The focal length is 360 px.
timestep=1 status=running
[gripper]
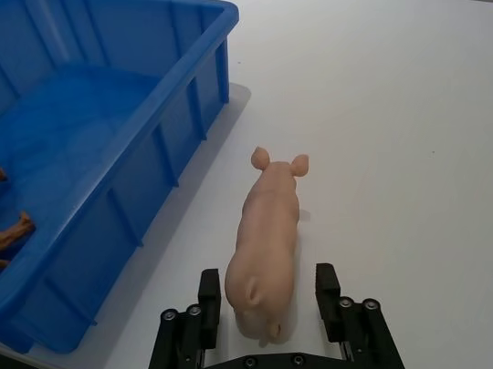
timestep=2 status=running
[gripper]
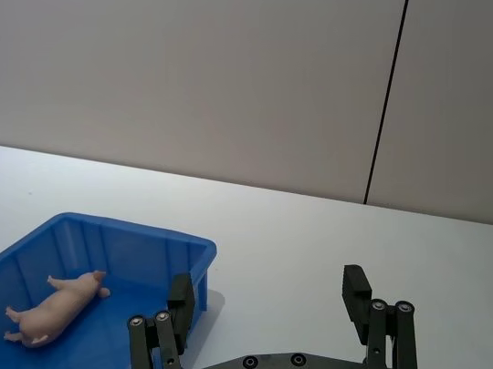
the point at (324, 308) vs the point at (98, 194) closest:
point at (324, 308)
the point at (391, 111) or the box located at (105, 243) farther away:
point at (391, 111)
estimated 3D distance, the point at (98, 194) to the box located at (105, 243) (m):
0.209
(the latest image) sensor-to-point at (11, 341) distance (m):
0.316
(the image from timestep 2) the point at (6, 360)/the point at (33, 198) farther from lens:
point at (33, 198)
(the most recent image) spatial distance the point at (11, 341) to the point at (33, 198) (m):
0.282
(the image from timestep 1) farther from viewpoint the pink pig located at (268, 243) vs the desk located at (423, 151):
desk
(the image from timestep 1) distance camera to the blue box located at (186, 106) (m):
0.224
